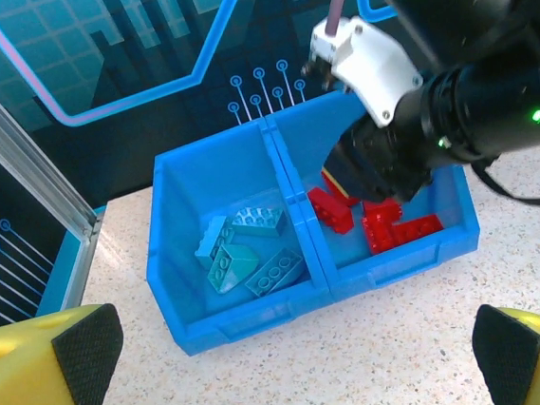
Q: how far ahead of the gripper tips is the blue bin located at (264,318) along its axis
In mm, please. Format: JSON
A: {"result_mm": 192}
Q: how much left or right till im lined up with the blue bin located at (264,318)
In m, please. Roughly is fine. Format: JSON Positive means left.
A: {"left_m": 0.03}
